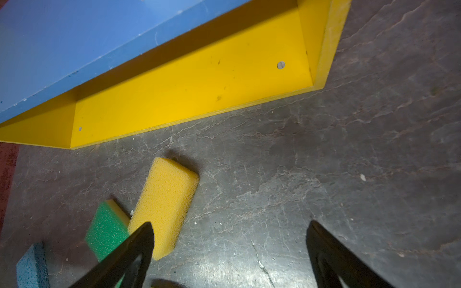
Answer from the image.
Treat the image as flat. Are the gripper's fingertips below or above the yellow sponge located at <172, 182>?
Below
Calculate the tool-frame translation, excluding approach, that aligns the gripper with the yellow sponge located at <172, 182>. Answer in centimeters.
7.7 left, then 5.7 down
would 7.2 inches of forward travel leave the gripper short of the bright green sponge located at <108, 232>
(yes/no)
No
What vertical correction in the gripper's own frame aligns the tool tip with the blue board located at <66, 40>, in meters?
0.099 up
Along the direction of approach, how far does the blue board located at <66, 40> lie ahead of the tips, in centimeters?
10.5
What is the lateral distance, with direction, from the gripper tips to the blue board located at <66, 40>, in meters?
0.148 left
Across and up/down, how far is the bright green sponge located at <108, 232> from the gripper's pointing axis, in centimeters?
19.2 left, then 14.9 down
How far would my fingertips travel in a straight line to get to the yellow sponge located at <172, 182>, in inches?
5.7
